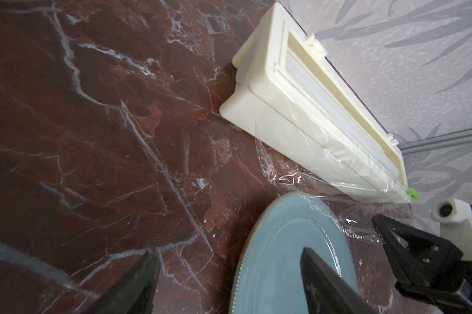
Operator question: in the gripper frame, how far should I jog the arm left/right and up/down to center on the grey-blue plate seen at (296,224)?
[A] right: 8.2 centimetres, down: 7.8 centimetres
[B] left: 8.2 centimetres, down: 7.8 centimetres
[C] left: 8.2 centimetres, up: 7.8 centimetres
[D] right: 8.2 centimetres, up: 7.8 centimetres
[A]
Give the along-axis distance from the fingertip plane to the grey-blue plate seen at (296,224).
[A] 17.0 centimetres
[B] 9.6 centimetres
[B]
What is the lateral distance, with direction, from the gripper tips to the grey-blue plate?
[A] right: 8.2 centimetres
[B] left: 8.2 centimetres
[A]
